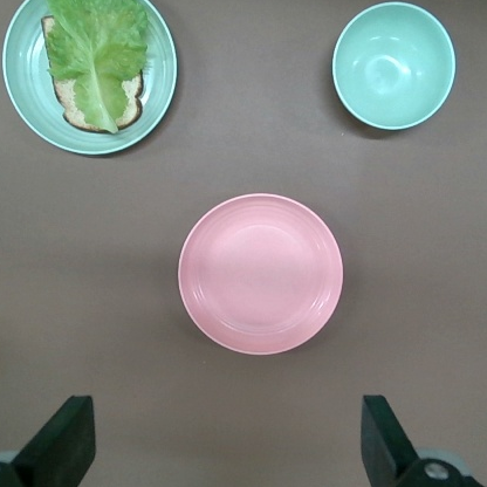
Is the green bowl at (392, 60) more than 200 mm wide, edge to edge? True or false?
False.
what is distance of the pink plate to the camera
I need it in millimeters.
565 mm.
Width across the pink plate, please. I need it in millimeters.
196 mm.
